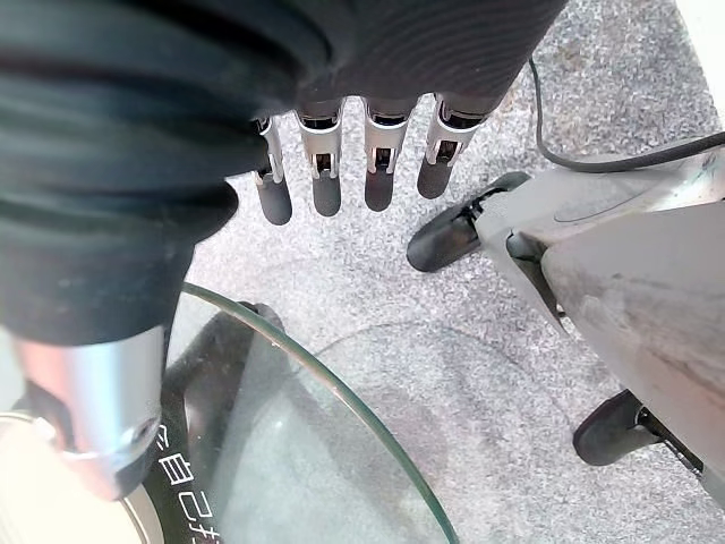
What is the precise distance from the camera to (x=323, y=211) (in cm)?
16.8

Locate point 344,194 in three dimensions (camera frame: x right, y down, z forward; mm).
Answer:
(-1, -155, 581)

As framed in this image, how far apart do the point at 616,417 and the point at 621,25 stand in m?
0.528

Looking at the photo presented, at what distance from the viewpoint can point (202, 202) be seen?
0.051m

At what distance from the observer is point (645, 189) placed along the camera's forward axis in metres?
0.149

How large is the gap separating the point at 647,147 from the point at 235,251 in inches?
25.10

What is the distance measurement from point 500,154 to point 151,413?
571mm

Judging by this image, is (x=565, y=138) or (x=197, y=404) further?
(x=565, y=138)

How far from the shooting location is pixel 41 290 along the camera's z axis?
0.044 m

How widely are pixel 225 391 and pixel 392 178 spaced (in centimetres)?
18.2

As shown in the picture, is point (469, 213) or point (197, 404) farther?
point (469, 213)

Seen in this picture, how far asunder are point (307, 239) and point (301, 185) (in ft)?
0.293

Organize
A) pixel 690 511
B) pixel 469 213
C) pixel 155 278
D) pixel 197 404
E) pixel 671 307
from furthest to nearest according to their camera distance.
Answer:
pixel 690 511
pixel 469 213
pixel 197 404
pixel 671 307
pixel 155 278

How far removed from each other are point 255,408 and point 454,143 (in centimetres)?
20.8

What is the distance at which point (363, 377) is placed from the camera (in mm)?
643

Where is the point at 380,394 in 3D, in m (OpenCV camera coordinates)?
(0.061, 0.186, 0.642)

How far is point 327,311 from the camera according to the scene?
2.074ft

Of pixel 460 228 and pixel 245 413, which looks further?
pixel 460 228

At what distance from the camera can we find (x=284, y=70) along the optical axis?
0.164ft

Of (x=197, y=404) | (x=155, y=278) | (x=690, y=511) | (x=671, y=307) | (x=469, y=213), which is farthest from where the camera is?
(x=690, y=511)

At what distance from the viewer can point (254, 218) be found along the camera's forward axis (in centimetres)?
62.7

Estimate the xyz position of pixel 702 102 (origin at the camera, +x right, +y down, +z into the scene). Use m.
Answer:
(0.456, -0.240, 0.451)

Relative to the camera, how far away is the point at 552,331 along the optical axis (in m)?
0.552
